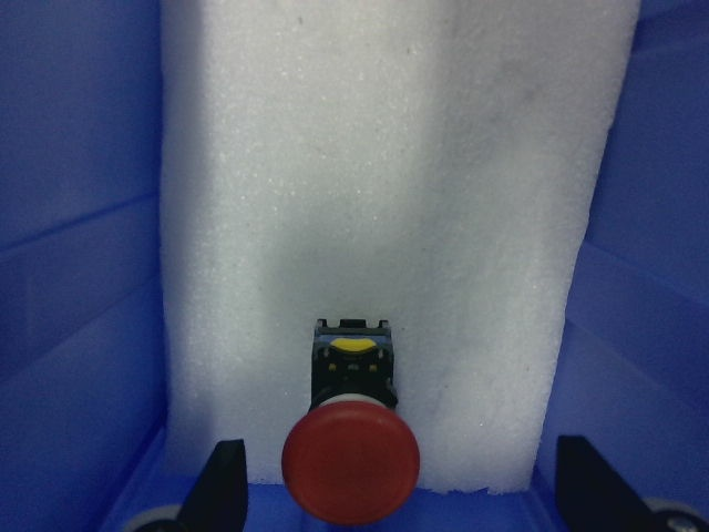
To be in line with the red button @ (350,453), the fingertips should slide 1.4 centimetres to the left.
